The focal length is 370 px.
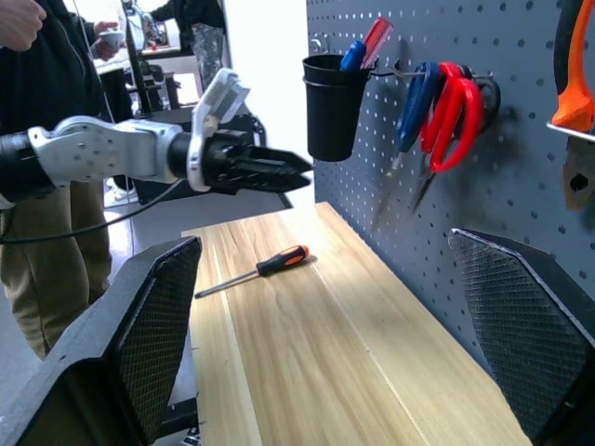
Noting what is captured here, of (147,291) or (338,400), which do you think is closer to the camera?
(147,291)

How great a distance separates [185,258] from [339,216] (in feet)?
2.043

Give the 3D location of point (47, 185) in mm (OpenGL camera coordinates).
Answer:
(-252, 38, -374)

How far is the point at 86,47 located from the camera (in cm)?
90.0

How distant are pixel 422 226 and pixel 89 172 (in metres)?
0.380

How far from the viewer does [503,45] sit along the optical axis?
278mm

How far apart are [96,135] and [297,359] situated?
1.028ft

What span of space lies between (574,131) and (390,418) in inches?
11.00

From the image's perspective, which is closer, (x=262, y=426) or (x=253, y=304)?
(x=262, y=426)

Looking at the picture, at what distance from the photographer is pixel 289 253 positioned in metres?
0.564

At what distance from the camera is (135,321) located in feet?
0.208

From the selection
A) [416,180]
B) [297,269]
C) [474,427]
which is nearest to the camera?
[474,427]

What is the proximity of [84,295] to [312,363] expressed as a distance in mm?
774

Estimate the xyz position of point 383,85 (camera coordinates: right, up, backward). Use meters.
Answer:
(0.115, 0.171, -0.458)

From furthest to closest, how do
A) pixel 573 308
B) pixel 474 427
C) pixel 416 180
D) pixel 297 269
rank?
pixel 297 269
pixel 416 180
pixel 474 427
pixel 573 308

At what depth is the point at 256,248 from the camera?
0.627m

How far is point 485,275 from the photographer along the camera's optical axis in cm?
8.7

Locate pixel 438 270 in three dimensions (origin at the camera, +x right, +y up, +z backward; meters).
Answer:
(0.177, -0.059, -0.441)

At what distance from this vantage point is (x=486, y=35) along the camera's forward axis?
292 millimetres

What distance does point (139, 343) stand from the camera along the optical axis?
0.065 meters

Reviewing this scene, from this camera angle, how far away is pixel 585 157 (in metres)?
0.220

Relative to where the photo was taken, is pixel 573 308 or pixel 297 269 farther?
pixel 297 269

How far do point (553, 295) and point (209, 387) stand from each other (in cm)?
38.4
